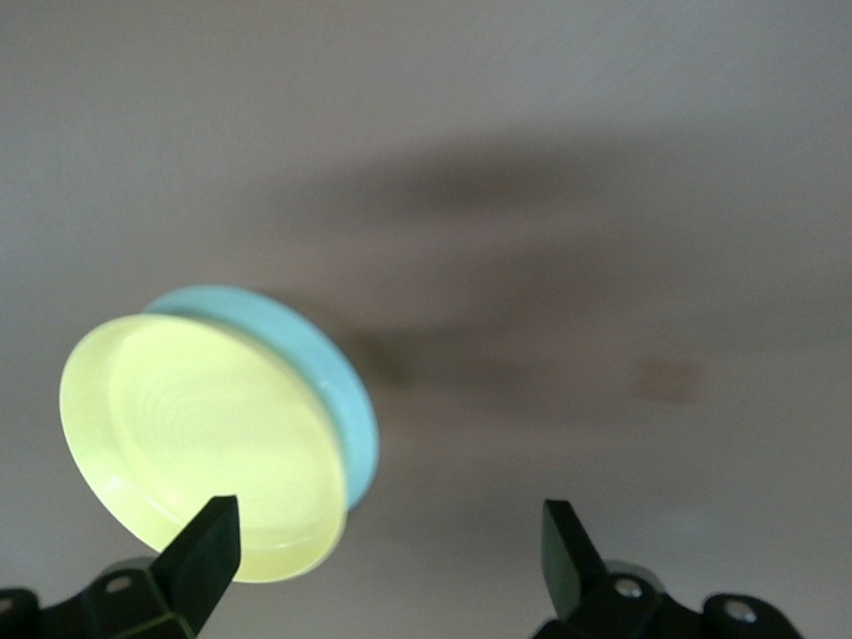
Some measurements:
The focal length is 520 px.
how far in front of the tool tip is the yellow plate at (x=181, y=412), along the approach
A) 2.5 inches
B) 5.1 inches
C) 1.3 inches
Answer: B
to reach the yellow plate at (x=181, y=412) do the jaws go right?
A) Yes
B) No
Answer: B
